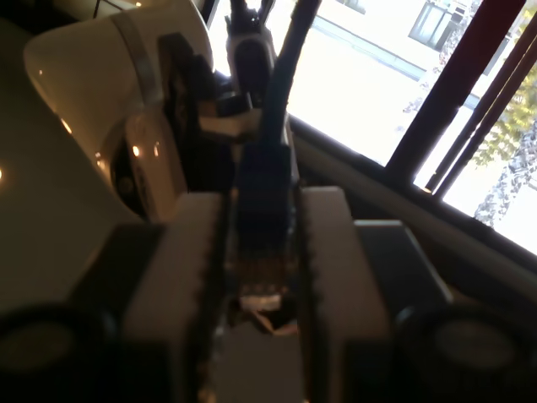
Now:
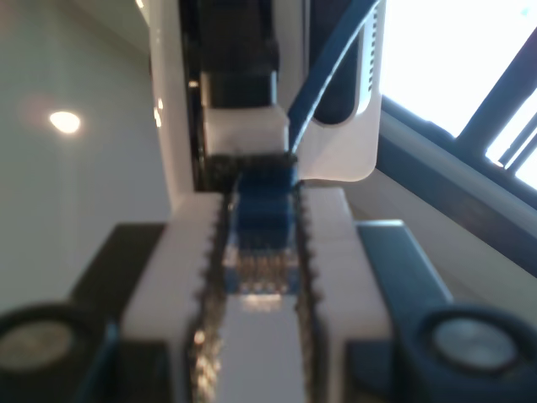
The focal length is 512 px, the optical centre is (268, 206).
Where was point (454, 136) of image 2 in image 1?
[383, 166]
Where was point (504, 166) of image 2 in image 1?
[431, 191]
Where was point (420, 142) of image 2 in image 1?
[352, 173]
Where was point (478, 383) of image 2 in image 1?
on the gripper
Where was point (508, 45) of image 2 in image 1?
[424, 79]
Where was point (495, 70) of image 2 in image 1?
[414, 103]
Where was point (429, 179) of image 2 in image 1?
[363, 208]
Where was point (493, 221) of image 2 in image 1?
[426, 245]
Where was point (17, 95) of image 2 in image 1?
out of view
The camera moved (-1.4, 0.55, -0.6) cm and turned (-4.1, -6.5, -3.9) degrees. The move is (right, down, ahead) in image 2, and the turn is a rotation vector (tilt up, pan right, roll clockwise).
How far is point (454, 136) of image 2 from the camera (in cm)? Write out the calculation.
Same point in image 1: (383, 166)
Lens distortion: small
Corrected for the turn = (383, 166) rotated by (4.1, 6.5, 3.9) degrees = (451, 137)
Shift in x = 451 − 454 = -3 px, too small to triangulate
Depth ≈ 318.5 cm
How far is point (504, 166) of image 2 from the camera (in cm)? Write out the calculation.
Same point in image 1: (431, 191)
Lens distortion: small
Corrected for the turn = (431, 191) rotated by (4.1, 6.5, 3.9) degrees = (500, 166)
Shift in x = 500 − 504 = -4 px, too small to triangulate
Depth ≈ 312.3 cm
